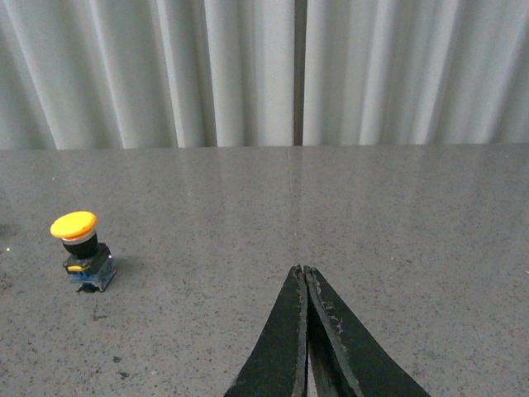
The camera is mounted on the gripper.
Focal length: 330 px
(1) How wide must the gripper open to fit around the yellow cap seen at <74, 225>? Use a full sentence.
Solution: For the yellow cap seen at <74, 225>, the width is 3.8 cm.
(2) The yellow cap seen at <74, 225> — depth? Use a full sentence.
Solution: The yellow cap seen at <74, 225> sits 29.6 cm from the camera.
